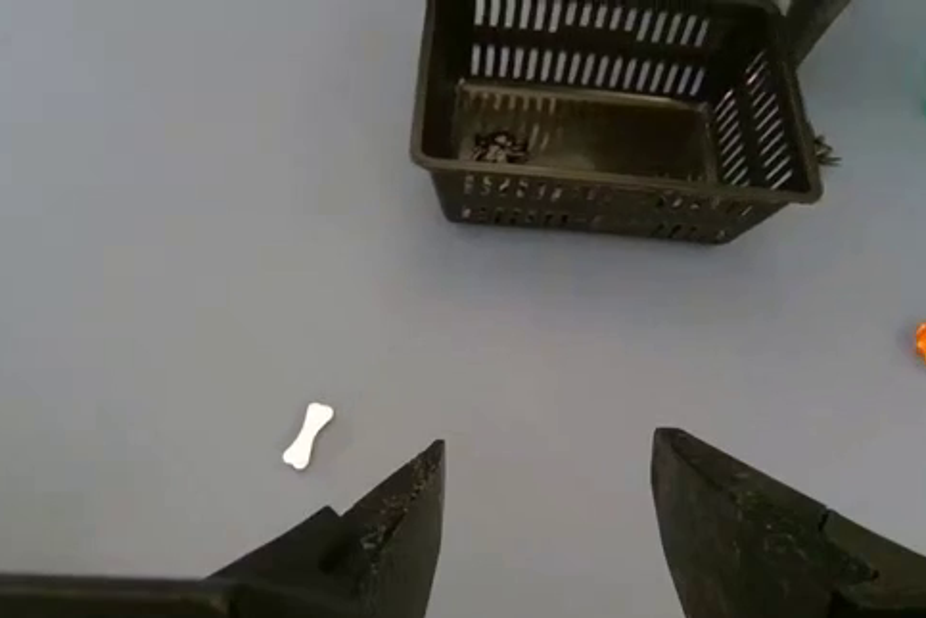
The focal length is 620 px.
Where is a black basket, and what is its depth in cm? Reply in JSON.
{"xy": [610, 121], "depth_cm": 30.6}
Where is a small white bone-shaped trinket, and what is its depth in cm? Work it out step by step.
Location: (321, 413)
Opposite edges: (292, 465), (323, 405)
Size in the image = √((323 − 292)² + (465 − 405)²) = 68 px
Physical size ≈ 2.4 cm
Depth = focal length × physical size / size in the image = 620 × 2.4 / 68 = 21.9 cm
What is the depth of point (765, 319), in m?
0.270
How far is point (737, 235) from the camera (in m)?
0.266
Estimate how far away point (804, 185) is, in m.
0.235
